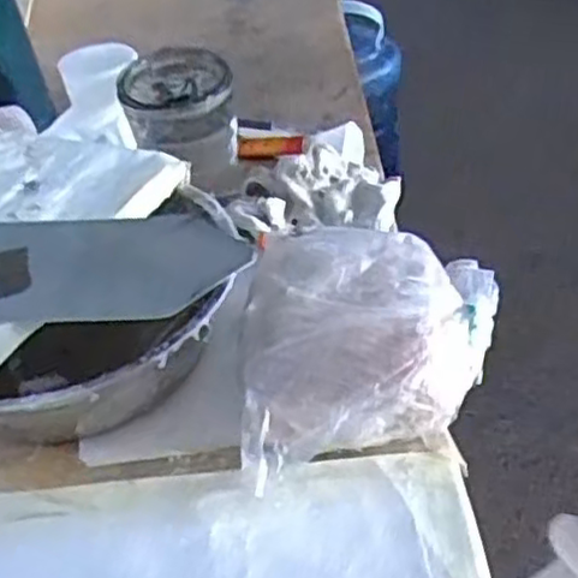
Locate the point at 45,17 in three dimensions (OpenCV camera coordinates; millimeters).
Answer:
(-319, -356, 1143)

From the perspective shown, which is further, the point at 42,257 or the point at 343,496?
the point at 42,257

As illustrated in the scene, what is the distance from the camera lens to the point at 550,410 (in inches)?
50.48

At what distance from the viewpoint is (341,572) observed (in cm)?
41.4

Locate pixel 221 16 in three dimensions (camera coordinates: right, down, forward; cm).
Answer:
(-7.8, -32.2, 101.1)

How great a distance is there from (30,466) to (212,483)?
0.111 metres

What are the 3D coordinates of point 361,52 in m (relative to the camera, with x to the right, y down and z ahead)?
(0.140, -0.451, 1.603)

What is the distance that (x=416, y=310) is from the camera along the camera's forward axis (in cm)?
47.1

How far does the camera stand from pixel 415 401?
1.472 feet

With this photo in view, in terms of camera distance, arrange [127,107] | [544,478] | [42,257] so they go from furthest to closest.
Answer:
[544,478] → [127,107] → [42,257]

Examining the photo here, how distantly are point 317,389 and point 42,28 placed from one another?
863 mm

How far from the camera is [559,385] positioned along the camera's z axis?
1.350 meters

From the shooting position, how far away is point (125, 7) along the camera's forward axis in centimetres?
114.7

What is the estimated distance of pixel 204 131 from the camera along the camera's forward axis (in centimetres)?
64.4

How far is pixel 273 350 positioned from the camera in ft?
1.516

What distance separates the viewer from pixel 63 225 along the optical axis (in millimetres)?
526

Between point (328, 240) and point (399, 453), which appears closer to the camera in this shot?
point (399, 453)

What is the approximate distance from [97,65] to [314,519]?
1.381 ft

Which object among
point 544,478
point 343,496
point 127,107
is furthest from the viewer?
point 544,478

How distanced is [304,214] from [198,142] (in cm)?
10.4

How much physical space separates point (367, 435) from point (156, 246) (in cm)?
16.8

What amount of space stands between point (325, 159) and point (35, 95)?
309 mm
